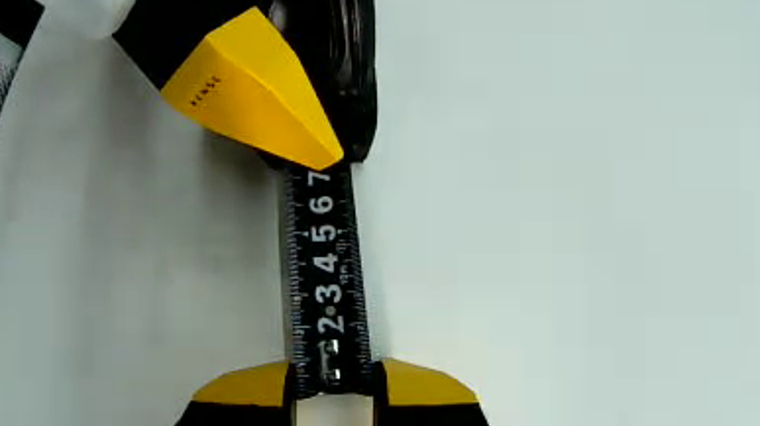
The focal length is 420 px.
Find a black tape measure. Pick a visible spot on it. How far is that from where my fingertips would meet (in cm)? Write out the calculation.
Where the fingertips would meet: at (350, 344), depth: about 12.5 cm
Black tape measure: at (328, 342), depth: about 11.0 cm
Forward = object depth - fingertip depth = 11.0 - 12.5 = -1.5 cm
Right of the fingertips: about -0.7 cm
Down from the fingertips: about -0.8 cm
Distance = sqrt(forward^2 + right^2 + down^2) = sqrt((-1.5)^2 + (-0.7)^2 + (-0.8)^2) = 1.8 cm
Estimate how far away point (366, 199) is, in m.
0.150
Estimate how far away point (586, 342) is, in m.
0.120
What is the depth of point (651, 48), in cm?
17.4
